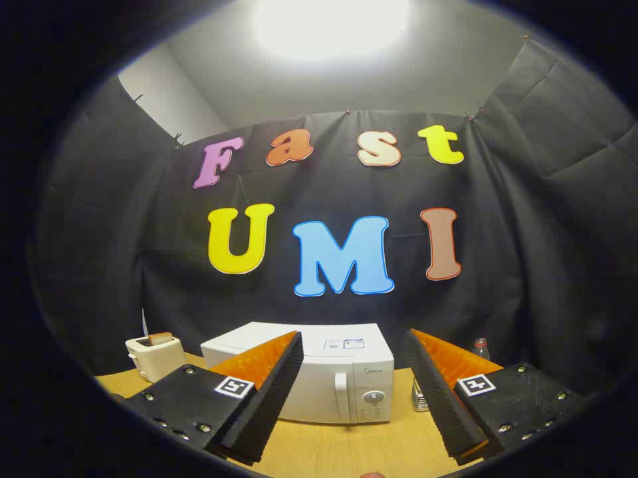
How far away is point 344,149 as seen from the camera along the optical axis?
87.7cm

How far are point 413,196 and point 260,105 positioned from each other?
7.448 feet

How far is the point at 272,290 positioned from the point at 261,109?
7.776 ft

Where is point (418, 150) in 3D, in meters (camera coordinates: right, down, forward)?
(0.420, -0.461, 0.817)

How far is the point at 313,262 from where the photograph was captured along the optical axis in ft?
2.511

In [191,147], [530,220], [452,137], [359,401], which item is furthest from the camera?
[191,147]

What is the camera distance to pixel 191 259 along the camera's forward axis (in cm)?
85.6

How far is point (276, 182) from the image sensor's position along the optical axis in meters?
0.899

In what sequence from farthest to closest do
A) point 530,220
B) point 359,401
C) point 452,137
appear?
point 452,137 > point 530,220 > point 359,401

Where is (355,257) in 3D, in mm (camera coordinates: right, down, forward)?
(124, 72, 739)

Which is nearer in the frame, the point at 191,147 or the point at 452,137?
the point at 452,137

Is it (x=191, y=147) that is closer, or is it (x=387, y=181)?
(x=387, y=181)

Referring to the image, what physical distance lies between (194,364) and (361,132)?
4.519 ft

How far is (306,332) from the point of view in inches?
21.33

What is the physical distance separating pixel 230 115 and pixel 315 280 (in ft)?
8.641

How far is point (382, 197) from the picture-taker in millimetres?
783

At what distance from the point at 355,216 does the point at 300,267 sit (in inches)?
11.41

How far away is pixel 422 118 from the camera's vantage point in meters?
0.871

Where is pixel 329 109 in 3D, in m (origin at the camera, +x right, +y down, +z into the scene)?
(0.045, -1.588, 1.947)

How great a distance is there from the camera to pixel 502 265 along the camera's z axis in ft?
1.880

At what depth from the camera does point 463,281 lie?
637 millimetres

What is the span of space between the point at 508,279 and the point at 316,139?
1061 mm

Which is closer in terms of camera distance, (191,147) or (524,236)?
(524,236)
